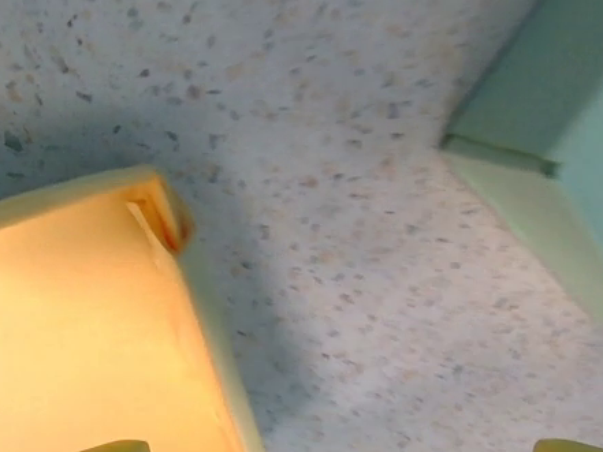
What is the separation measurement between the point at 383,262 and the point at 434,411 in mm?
79

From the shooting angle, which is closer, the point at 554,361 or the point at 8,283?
the point at 8,283

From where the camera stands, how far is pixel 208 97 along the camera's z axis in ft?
0.440

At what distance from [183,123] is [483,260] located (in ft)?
0.399

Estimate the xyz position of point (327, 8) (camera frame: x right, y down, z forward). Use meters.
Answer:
(0.007, -0.055, 0.141)

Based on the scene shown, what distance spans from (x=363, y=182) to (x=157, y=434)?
0.316 ft

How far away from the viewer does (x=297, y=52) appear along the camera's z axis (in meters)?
0.140

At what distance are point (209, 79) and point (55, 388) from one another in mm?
87

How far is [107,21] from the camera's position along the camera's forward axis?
12.0 cm

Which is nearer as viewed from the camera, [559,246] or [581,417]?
[559,246]

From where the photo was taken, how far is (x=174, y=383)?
151 mm

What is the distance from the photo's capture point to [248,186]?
14.6 centimetres

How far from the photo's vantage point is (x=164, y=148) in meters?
0.133

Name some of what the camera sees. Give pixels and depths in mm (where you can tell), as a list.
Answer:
- box wall (229, 400)
- box floor (45, 346): 133 mm

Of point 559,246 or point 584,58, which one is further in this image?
point 559,246

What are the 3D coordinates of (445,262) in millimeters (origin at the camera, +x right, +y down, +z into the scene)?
(51, 13, 188)

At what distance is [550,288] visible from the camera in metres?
0.222

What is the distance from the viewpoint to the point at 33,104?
11.8 cm
